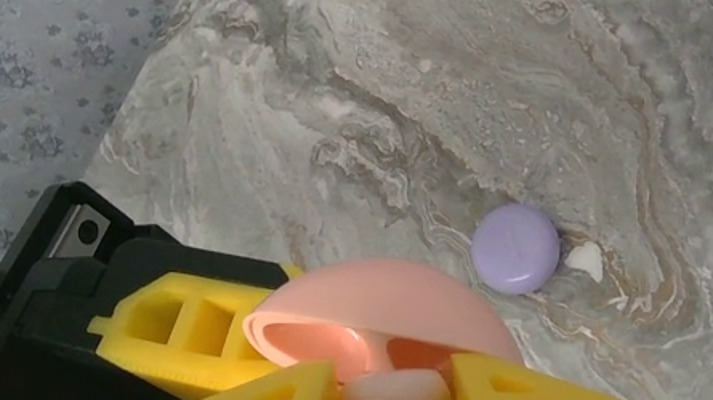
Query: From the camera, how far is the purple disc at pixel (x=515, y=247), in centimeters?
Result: 33.3 cm
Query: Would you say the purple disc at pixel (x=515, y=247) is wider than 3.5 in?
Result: No
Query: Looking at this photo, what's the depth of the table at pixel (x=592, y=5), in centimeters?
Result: 38.0 cm
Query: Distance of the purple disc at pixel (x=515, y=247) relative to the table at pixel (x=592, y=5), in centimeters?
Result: 15.8 cm
